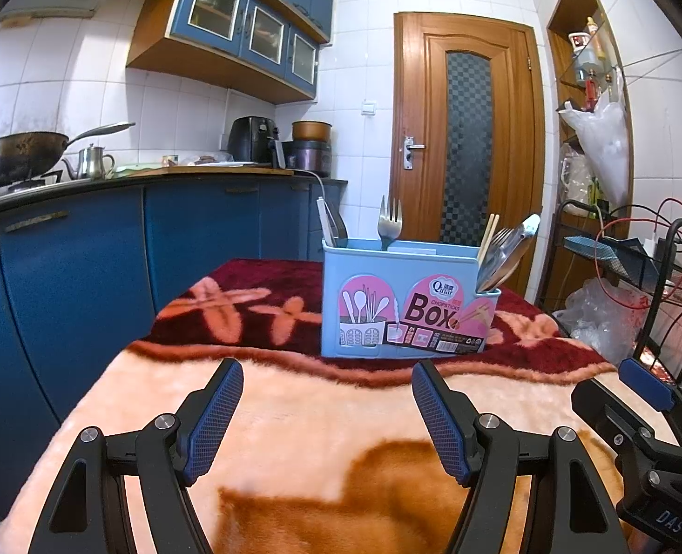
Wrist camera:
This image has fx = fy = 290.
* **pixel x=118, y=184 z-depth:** 0.46 meters
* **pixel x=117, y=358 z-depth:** 0.21 meters
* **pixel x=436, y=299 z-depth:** 0.26 meters
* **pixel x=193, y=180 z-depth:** 0.67 meters
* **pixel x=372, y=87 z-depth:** 1.39 meters
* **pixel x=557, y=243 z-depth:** 0.57 meters
